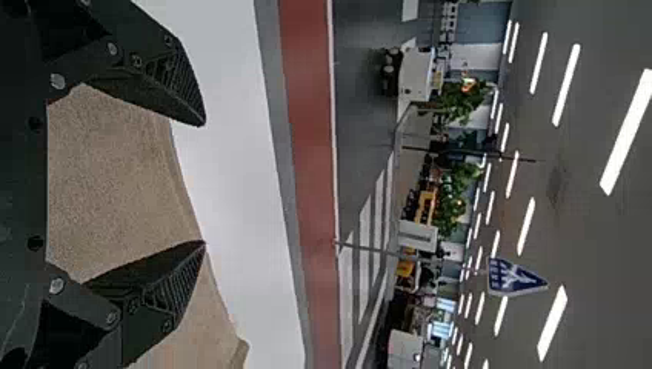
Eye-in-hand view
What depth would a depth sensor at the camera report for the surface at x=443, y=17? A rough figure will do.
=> 13.5 meters.
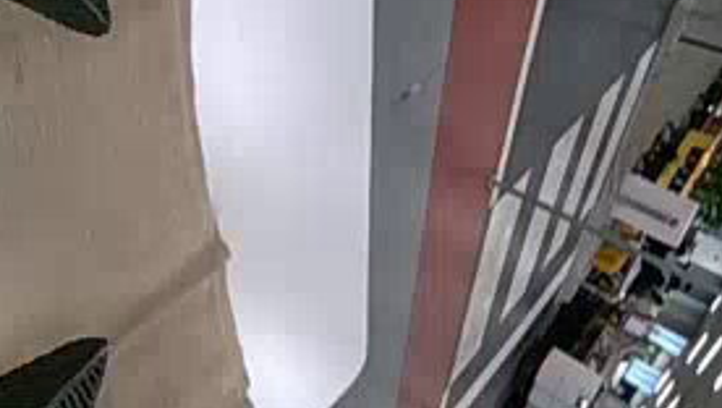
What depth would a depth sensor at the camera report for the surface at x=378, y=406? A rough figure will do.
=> 3.9 meters.
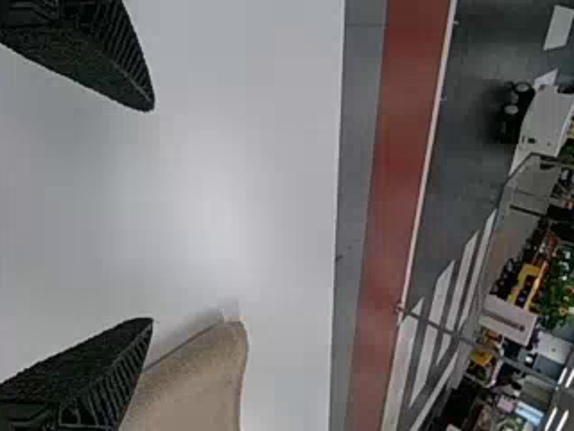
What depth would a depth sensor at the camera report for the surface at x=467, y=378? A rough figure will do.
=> 8.5 meters.
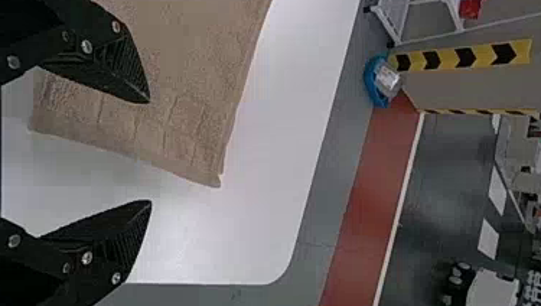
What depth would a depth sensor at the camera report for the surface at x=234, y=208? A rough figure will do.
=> 0.3 meters.
